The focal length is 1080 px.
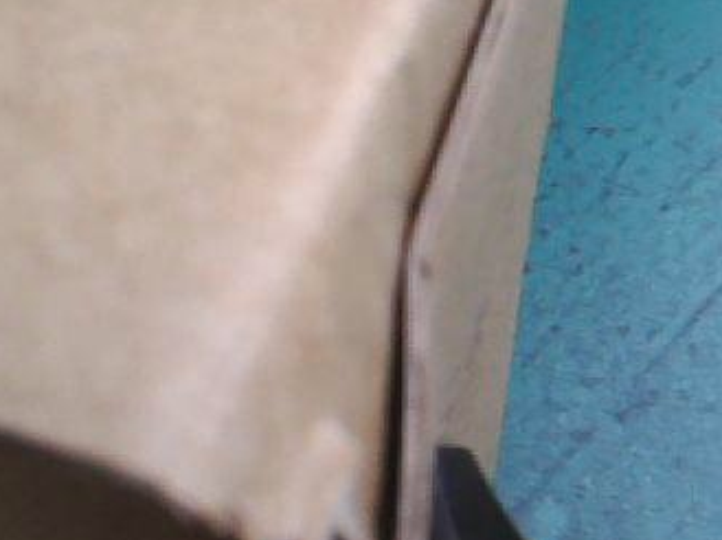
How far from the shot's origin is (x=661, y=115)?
12.08 inches

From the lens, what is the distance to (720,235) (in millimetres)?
286

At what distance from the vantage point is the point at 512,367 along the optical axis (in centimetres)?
27.0

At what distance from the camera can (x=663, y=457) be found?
10.10 inches

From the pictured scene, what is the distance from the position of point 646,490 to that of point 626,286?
0.054 m

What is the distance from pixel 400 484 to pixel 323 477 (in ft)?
0.052

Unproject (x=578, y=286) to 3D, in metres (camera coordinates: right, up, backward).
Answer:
(0.056, -0.004, -0.280)

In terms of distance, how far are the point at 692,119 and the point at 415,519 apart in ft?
0.762

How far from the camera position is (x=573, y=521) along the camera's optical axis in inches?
9.84

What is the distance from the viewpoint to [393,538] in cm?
10.0

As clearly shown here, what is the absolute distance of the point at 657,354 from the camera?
0.885 ft

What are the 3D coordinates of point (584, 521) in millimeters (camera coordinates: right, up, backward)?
(51, -57, -250)

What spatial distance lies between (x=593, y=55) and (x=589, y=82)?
1.0 centimetres

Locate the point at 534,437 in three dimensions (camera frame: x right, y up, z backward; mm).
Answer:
(41, -40, -260)

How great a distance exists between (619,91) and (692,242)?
2.10 inches

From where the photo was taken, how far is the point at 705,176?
29.6 centimetres

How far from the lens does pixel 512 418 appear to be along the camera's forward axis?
10.36 inches
